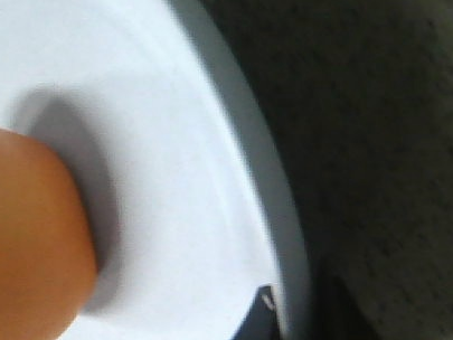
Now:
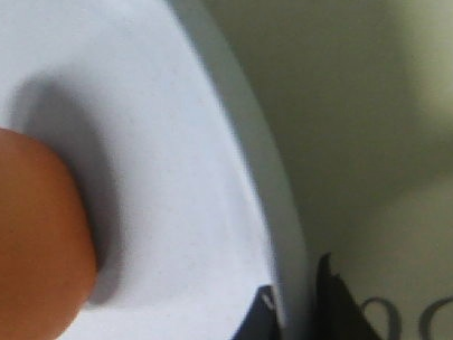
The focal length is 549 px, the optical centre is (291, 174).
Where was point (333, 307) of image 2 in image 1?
on the gripper
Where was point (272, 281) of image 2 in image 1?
moved
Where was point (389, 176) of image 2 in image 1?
out of view
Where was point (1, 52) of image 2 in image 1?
out of view
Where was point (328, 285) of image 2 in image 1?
on the gripper
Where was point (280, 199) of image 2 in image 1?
moved
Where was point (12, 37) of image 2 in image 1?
out of view
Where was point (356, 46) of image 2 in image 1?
out of view
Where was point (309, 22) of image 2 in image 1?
out of view
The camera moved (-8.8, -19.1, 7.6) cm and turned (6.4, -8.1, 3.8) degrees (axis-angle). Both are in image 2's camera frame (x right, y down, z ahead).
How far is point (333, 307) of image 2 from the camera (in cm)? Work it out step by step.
Match in image 1: it moves with the camera, so can't triangulate
Depth by eye ≈ 9.9 cm
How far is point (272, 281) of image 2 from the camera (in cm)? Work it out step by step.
Match in image 1: it moved, so can't triangulate
Depth by eye ≈ 9.6 cm
